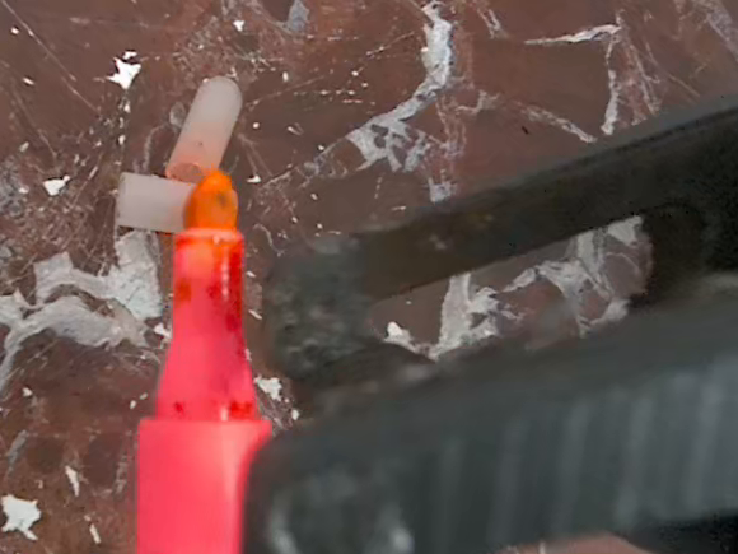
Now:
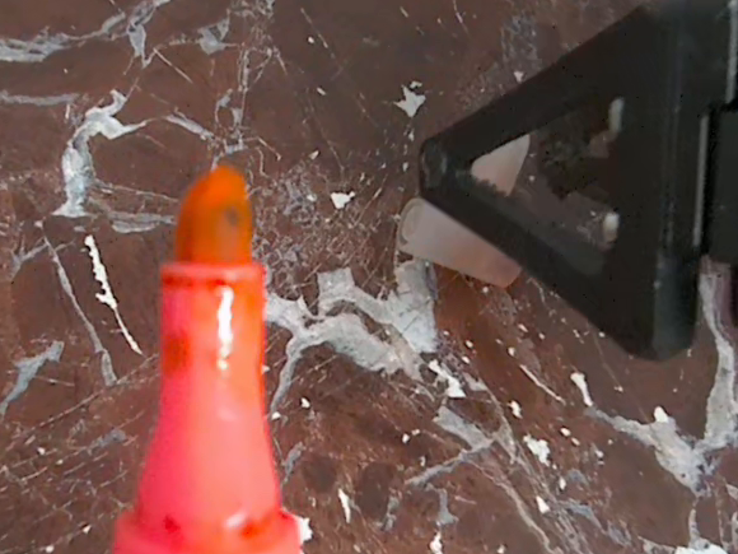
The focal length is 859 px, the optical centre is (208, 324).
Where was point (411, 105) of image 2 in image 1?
[126, 76]
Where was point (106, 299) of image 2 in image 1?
out of view
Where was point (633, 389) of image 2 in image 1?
[367, 310]
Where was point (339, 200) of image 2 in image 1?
[52, 187]
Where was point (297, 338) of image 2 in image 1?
[15, 330]
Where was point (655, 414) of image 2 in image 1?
[389, 329]
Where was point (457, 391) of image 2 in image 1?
hidden
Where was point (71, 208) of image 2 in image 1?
out of view
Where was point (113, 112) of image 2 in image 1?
out of view
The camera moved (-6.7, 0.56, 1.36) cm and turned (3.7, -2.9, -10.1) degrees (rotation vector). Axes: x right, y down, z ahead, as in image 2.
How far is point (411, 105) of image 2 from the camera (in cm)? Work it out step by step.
Match in image 1: (126, 76)
Lens distortion: small, but non-square pixels can throw off triangulation
Depth by eye: about 28.0 cm
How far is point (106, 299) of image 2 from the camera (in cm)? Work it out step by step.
Match in image 1: out of view, so can't triangulate
Depth by eye: about 21.5 cm
